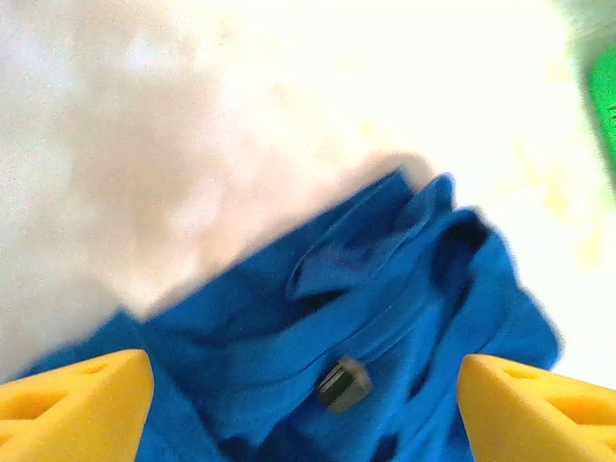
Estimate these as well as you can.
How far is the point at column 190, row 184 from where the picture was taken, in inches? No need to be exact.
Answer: 6 in
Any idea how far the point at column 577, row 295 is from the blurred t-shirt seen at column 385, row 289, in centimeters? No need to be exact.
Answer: 21 cm
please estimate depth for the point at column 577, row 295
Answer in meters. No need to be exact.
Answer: 0.28 m
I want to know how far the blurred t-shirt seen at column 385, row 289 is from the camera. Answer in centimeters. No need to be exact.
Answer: 15 cm
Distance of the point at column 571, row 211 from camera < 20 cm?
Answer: no
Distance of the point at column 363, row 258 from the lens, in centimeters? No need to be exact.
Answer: 16 cm
